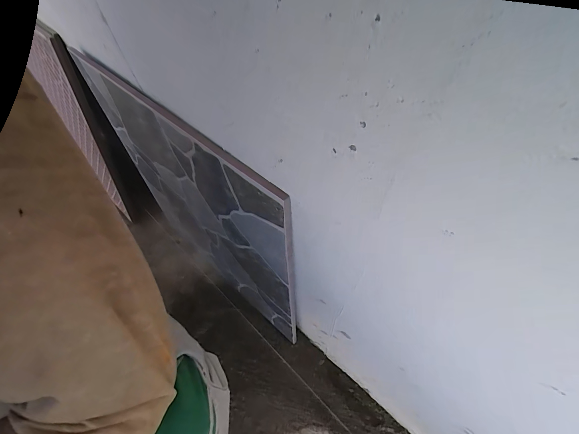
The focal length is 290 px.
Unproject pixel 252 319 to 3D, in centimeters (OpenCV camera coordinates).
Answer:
(-7.0, 19.4, 55.4)

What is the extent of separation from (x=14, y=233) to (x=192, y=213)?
0.329 m

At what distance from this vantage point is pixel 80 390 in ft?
0.527

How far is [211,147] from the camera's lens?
25.4 centimetres

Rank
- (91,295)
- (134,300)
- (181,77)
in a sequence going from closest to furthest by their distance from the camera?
(91,295)
(134,300)
(181,77)

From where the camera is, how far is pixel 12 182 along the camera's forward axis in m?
0.128

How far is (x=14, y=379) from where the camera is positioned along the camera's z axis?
0.147 m

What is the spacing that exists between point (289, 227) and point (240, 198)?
0.056m

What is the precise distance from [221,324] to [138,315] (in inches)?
14.95

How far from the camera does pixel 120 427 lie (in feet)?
0.610

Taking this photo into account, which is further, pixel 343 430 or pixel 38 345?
pixel 343 430

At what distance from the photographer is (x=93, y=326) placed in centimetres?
15.7

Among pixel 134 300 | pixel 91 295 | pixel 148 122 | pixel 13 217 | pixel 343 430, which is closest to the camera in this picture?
pixel 13 217

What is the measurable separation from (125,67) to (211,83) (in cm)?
17.0

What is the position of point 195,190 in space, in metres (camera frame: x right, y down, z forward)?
(-0.117, -0.034, 0.366)

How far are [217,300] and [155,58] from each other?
0.440m

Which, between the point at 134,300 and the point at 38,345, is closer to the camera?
the point at 38,345

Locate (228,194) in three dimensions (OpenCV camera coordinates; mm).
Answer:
(-60, -22, 290)

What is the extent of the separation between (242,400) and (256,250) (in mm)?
288

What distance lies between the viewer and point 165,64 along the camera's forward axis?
0.256 metres

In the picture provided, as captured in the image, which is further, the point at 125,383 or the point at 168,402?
the point at 168,402

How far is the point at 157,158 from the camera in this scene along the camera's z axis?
40.6 centimetres

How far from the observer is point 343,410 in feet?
1.499
